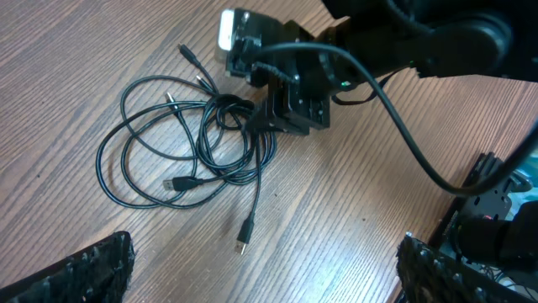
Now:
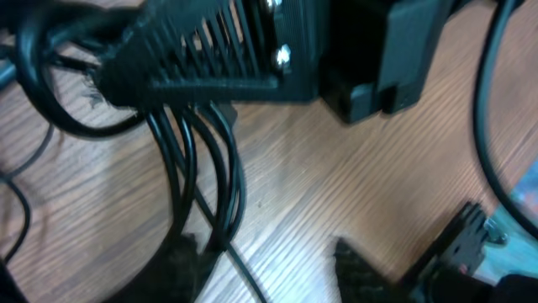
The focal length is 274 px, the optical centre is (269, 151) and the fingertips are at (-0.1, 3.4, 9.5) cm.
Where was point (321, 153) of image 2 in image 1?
[320, 140]
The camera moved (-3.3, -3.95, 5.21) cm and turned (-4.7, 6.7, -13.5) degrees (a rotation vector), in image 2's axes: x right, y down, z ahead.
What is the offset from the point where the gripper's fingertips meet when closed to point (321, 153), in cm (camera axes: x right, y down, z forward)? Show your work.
Match in image 1: (320, 140)
Lens distortion: small
Without the rotation = (320, 140) rotated by (4.7, -6.7, 13.5) degrees = (292, 126)
Disparity in x = 292 - 321 = -29 px
Pixels from centre = 292 - 269 = 23 px
Depth = (focal length * move right - pixels from centre * move ahead) / disparity = (274 * (-3.3) - 23 * 5.21) / (-29) = (-904.2 - 119.83) / (-29) = -1024.03 / (-29) = 35.3 cm
Right of the camera = (x - centre x) * depth / focal length = (321 - 269) * 35.3 / 274 = 6.7 cm
Down from the camera = (y - centre y) * depth / focal length = (153 - 151) * 35.3 / 274 = 0.3 cm
From the fingertips = (right, down, depth) - fingertips = (6.7, 0.3, 35.3) - (-0.1, 3.4, 9.5) = (6.8, -3.1, 25.8) cm
Between the fingers? no
